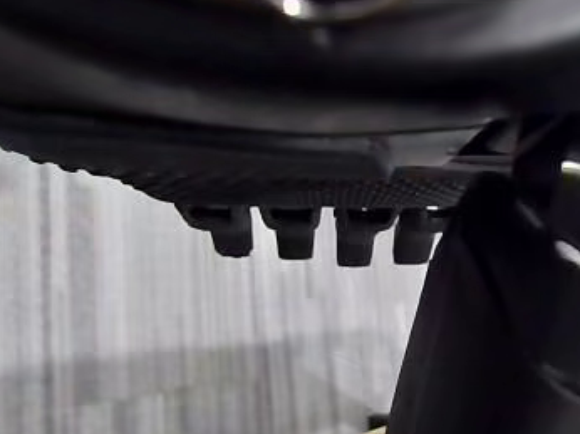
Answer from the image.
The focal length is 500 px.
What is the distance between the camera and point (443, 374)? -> Maybe 6 cm.
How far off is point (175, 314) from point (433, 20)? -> Best guess: 73 cm.
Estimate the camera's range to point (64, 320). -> That's 63 cm.
